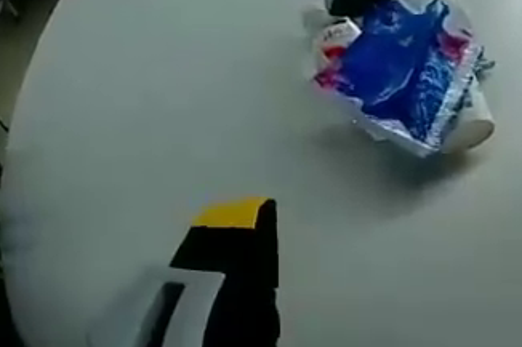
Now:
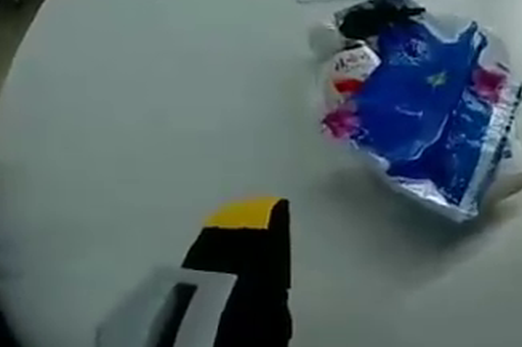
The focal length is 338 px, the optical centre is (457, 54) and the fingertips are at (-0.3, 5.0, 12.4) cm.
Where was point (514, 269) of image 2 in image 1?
[479, 207]
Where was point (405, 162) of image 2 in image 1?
[376, 103]
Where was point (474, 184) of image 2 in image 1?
[437, 126]
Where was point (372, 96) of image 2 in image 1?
[354, 57]
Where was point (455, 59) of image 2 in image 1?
[422, 25]
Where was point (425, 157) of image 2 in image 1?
[393, 99]
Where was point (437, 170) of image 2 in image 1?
[405, 112]
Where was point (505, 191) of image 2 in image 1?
[469, 139]
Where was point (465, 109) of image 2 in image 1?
[430, 65]
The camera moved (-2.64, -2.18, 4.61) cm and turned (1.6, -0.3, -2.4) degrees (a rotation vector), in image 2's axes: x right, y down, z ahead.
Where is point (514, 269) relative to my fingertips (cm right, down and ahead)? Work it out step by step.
Match in image 1: (479, 207)
Lens distortion: too large to triangulate
Depth ≈ 20.8 cm
Right of the camera ≈ 4.2 cm
Down from the camera ≈ 15.7 cm
From the fingertips = (right, down, depth) − fingertips = (4.2, 15.7, 20.8) − (-0.3, 5.0, 12.4) = (4.5, 10.7, 8.4) cm
Between the fingers? no
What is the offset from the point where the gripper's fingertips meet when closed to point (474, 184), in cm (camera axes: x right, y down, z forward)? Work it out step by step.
Match in image 1: (437, 126)
Lens distortion: too large to triangulate
Depth ≈ 19.8 cm
Right of the camera ≈ 1.1 cm
Down from the camera ≈ 8.1 cm
From the fingertips = (right, down, depth) − fingertips = (1.1, 8.1, 19.8) − (-0.3, 5.0, 12.4) = (1.4, 3.1, 7.4) cm
Between the fingers? no
